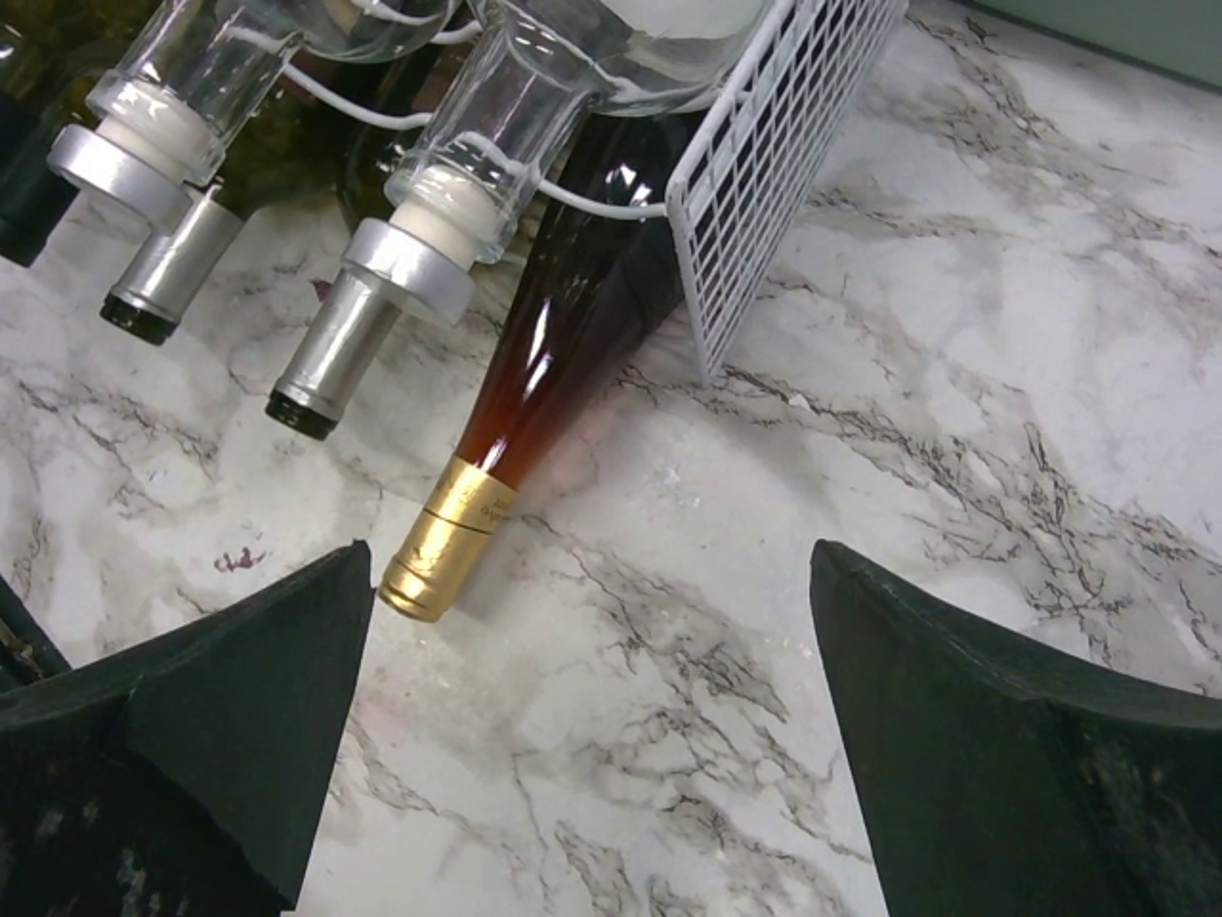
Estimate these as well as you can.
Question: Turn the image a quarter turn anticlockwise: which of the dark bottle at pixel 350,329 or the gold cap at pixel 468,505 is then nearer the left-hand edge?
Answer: The dark bottle.

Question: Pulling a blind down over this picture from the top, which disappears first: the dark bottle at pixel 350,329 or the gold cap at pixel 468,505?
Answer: The dark bottle.

